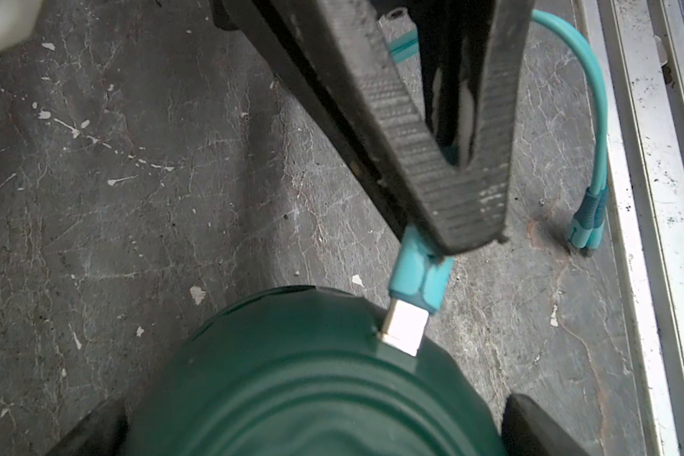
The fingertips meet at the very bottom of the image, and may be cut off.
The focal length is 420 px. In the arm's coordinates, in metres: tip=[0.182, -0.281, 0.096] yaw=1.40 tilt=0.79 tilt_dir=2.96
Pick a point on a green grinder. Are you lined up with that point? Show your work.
Green grinder: at (236, 449)
Spot straight below the gripper: (314, 427)
Offset right in the picture ≈ -0.013 m
Offset up in the picture ≈ 0.003 m
Picture right, in the arm's axes = (cos(yaw), sin(yaw)) = (cos(1.40), sin(1.40)) = (0.170, 0.985)
Picture up, in the arm's axes = (-sin(yaw), cos(yaw)) = (-0.985, 0.170)
Move = offset right × picture right + offset up × picture up = -0.013 × (0.170, 0.985) + 0.003 × (-0.985, 0.170) = (-0.005, -0.012) m
New position = tip + move = (0.182, -0.281) + (-0.005, -0.012) = (0.177, -0.293) m
Length of the move = √((-0.005)² + (-0.012)²) = 0.013 m
Lined up (within 0.02 m)? 0.013 < 0.02, so yes
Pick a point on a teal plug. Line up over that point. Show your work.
Teal plug: at (420, 281)
Spot straight below the gripper: (314, 427)
Offset right in the picture ≈ 0.020 m
Offset up in the picture ≈ 0.028 m
Picture right, in the arm's axes = (cos(yaw), sin(yaw)) = (cos(1.40), sin(1.40)) = (0.170, 0.985)
Picture up, in the arm's axes = (-sin(yaw), cos(yaw)) = (-0.985, 0.170)
Move = offset right × picture right + offset up × picture up = 0.020 × (0.170, 0.985) + 0.028 × (-0.985, 0.170) = (-0.024, 0.024) m
New position = tip + move = (0.182, -0.281) + (-0.024, 0.024) = (0.158, -0.257) m
Length of the move = √((-0.024)² + 0.024²) = 0.034 m
Lined up before moving (within 0.02 m)? 0.034 ≥ 0.02, so no
